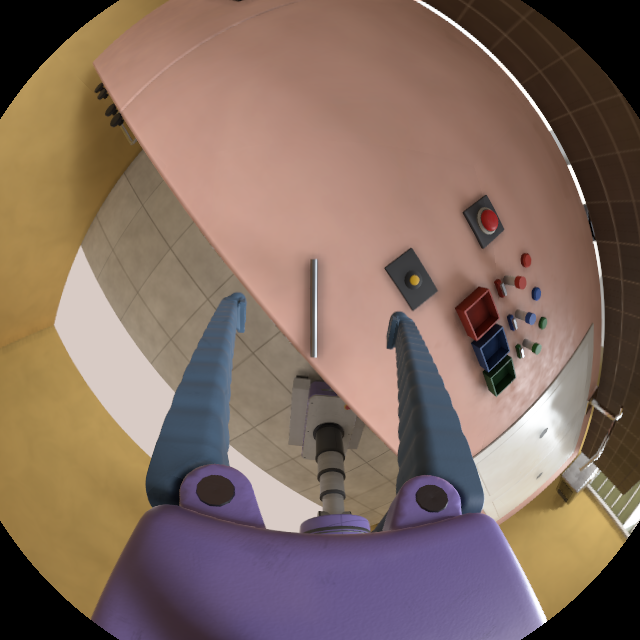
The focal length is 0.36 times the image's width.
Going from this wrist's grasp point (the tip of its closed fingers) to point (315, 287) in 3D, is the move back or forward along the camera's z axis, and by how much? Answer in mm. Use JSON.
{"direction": "forward", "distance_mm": 44}

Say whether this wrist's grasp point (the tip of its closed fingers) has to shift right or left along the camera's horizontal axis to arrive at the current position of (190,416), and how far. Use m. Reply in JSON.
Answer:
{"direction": "left", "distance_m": 0.042}

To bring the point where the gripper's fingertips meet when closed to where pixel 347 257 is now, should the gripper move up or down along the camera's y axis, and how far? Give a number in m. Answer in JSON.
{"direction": "up", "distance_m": 0.096}

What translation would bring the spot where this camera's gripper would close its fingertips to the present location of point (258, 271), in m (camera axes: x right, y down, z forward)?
(-0.095, -0.075, 0.047)

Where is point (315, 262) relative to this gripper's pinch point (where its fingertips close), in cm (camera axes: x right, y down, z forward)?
(-0.4, -8.5, 3.4)

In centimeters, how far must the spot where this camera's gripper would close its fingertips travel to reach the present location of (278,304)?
9.1

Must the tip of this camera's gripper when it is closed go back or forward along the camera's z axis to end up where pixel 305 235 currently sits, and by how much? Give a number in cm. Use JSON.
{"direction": "forward", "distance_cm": 3.4}

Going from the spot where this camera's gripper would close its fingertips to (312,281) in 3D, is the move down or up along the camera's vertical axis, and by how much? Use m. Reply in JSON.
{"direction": "up", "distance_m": 0.057}

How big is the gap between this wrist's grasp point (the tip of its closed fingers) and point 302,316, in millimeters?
71

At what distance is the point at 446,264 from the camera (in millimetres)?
348

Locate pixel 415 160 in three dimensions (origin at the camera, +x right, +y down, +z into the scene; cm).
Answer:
(16.5, -27.5, 30.1)

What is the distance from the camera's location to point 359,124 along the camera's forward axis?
0.28 m

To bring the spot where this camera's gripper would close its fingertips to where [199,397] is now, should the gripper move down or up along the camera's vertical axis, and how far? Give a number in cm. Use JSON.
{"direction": "down", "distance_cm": 3.3}

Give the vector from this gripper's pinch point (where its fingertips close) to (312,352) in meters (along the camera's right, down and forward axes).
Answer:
(-0.009, 0.056, 0.070)

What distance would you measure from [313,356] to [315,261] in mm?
154

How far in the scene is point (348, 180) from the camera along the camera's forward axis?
0.31 m

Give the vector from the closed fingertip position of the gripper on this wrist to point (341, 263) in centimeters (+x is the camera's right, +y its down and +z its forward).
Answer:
(3.7, -8.6, 4.5)

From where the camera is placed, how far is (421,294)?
356mm
